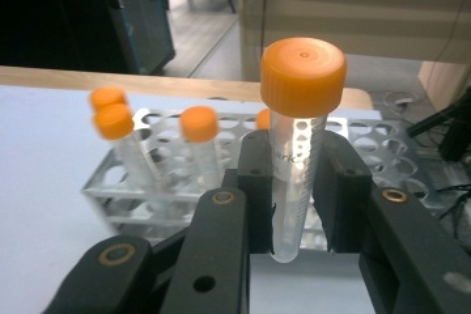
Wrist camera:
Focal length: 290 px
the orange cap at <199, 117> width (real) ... 2.1cm
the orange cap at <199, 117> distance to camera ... 15.6cm
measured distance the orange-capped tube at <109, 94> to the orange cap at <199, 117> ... 7.0cm
